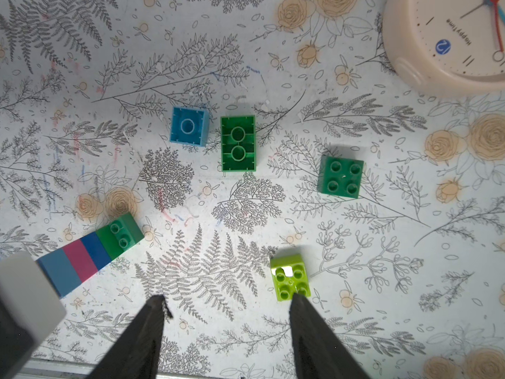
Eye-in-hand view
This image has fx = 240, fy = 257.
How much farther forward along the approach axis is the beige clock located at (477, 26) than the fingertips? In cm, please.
14.6

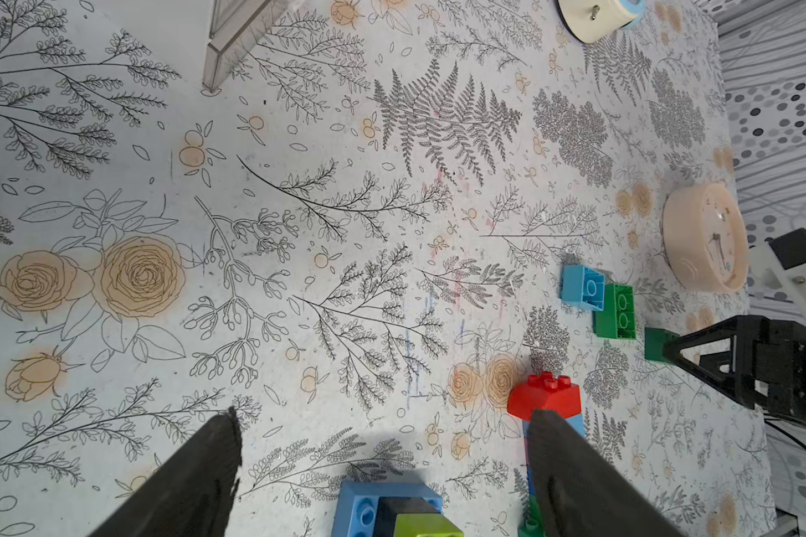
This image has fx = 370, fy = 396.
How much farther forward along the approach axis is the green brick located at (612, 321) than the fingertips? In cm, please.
20.5

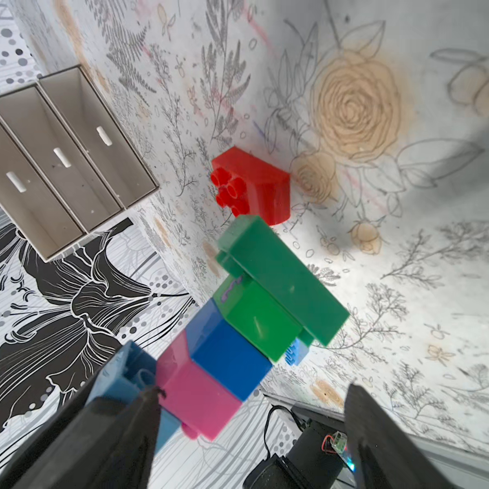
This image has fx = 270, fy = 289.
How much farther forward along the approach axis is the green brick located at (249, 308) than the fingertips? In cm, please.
2.7

